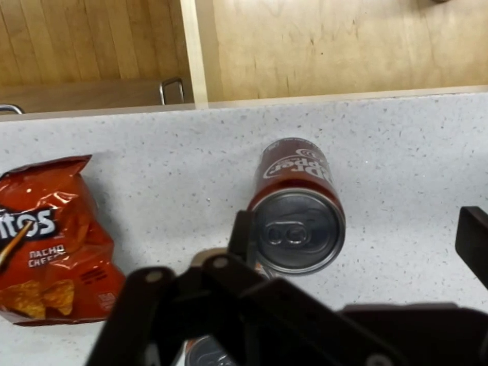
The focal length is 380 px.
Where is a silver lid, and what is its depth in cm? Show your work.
Location: (299, 220)
Edge pixels: (298, 188), (302, 274)
Apparent size = sqrt((302 - 298)^2 + (274 - 188)^2) = 86 px
Real size: about 4.8 cm
Depth = focal length * real size / apparent size = 380 * 4.8 / 86 = 21.2 cm
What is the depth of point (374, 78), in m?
0.425
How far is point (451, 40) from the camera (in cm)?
41.2
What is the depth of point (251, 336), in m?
0.097
